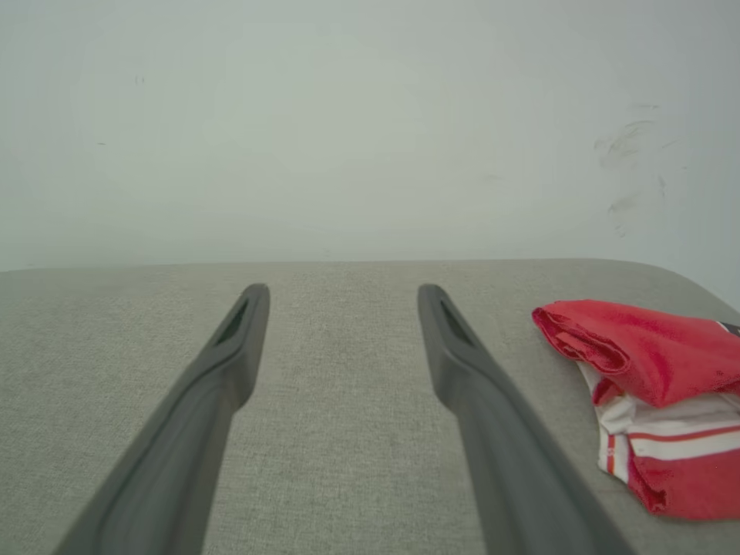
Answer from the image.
Prompt: So how far is the point at (68, 514) from the point at (538, 297)?
(a) 41.9 cm (b) 79.9 cm
Response: a

Prompt: the camera and the point at (538, 297) less than 67 cm apart?
(a) No (b) Yes
Response: b

Prompt: Estimate the camera's range to the point at (726, 81).
(a) 53.0 cm (b) 31.1 cm (c) 18.3 cm (d) 90.1 cm
Response: a

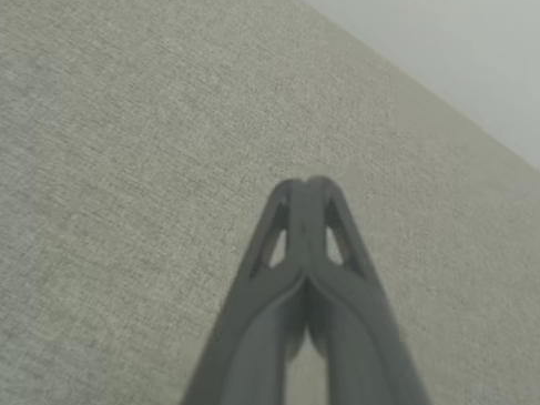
Prompt: So how far is the point at (52, 236) from the point at (32, 149)?
(a) 16.1 cm (b) 3.8 cm (c) 7.8 cm
Response: b

Prompt: the camera and the point at (487, 286) less than 50 cm apart?
(a) No (b) Yes
Response: b

Prompt: Estimate the camera's range to the point at (52, 236).
(a) 19.9 cm (b) 30.9 cm (c) 48.0 cm
Response: a

